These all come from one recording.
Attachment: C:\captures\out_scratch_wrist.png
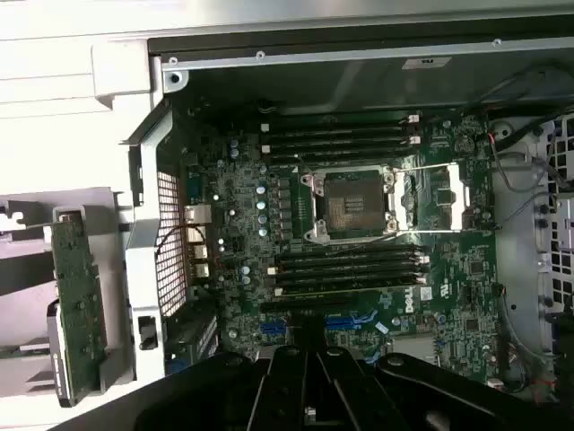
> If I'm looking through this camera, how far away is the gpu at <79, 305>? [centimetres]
30.8 cm
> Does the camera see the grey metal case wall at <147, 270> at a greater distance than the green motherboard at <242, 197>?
No
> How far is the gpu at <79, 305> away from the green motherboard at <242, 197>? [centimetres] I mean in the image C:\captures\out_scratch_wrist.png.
17.6 cm
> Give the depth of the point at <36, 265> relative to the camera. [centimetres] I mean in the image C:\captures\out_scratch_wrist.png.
32.7 cm
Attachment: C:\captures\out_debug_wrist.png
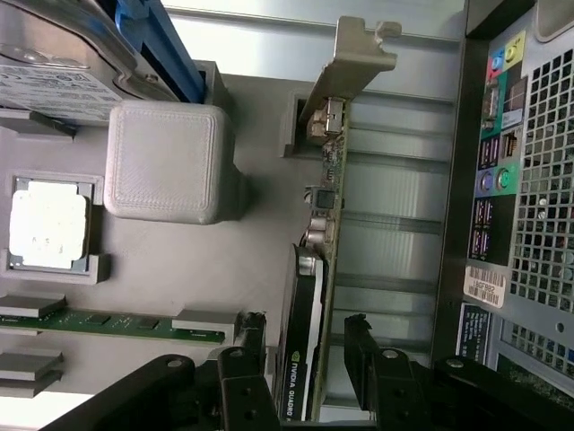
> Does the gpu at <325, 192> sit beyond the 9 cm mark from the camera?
Yes
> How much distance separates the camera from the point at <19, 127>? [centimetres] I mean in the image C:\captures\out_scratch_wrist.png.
36.9 cm
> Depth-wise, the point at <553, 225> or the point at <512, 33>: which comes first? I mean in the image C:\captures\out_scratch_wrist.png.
The point at <512, 33>
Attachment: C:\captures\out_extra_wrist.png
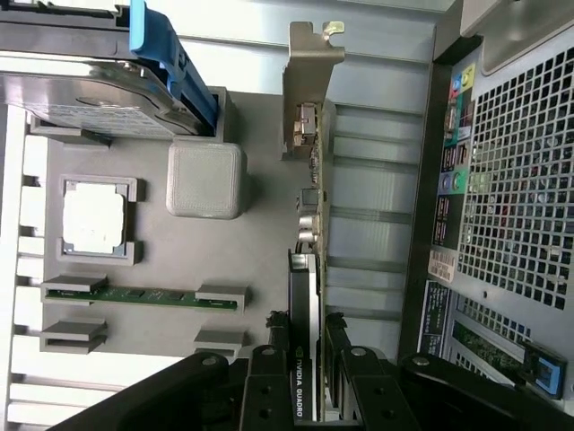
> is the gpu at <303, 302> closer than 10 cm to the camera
No
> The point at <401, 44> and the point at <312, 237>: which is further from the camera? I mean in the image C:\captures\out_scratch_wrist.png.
The point at <312, 237>
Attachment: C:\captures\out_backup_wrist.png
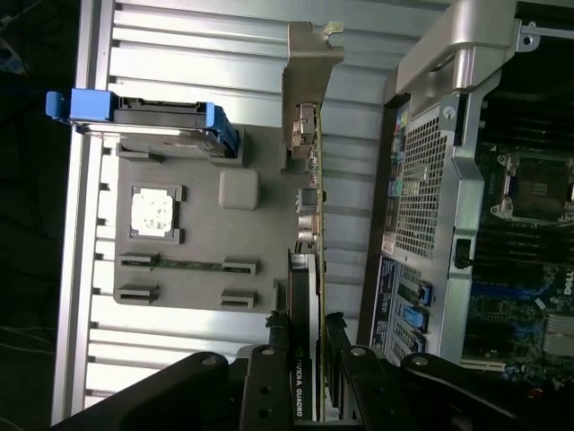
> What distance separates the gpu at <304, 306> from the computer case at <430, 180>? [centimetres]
18.7 cm
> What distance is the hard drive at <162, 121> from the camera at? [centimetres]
24.5 cm
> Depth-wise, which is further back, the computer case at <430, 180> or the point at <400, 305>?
The point at <400, 305>
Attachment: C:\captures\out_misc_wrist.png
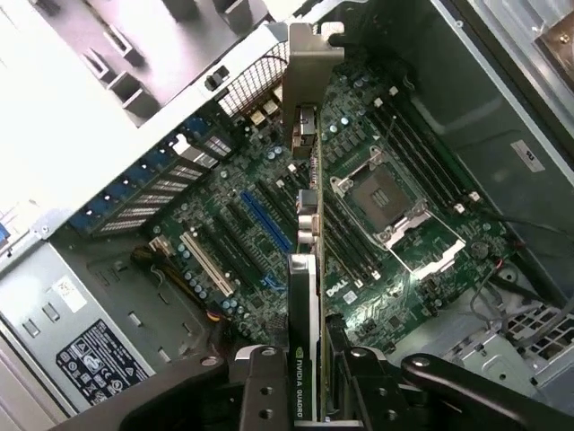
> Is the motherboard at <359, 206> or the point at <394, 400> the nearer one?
The point at <394, 400>
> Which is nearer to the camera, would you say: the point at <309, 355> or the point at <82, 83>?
The point at <309, 355>
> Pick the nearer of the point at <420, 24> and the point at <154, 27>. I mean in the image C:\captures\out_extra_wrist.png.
The point at <154, 27>
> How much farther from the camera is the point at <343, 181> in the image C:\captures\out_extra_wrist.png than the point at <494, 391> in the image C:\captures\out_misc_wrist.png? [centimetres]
19.8 cm
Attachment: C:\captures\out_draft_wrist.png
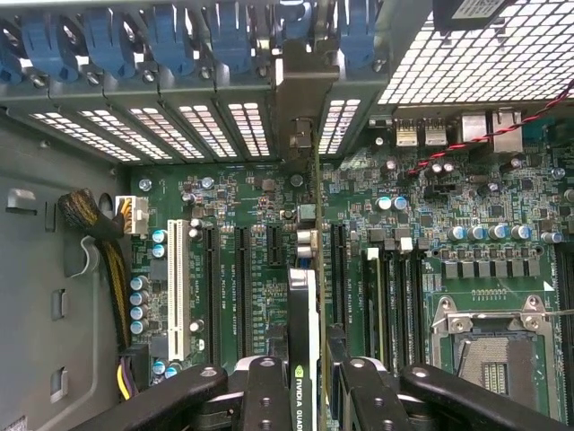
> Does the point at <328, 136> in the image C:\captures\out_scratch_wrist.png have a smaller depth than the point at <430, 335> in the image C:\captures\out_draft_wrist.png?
No
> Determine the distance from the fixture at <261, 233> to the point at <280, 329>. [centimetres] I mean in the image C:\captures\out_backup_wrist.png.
27.2 cm
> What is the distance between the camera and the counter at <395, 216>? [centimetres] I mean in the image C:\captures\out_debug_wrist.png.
23.4 cm
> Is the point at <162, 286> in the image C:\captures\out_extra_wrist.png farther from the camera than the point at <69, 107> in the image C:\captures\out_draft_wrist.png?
Yes
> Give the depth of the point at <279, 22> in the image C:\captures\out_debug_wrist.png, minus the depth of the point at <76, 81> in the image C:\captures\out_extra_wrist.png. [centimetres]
9.8 cm
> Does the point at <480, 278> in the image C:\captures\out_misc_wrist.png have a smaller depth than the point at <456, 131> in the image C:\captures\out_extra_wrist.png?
No
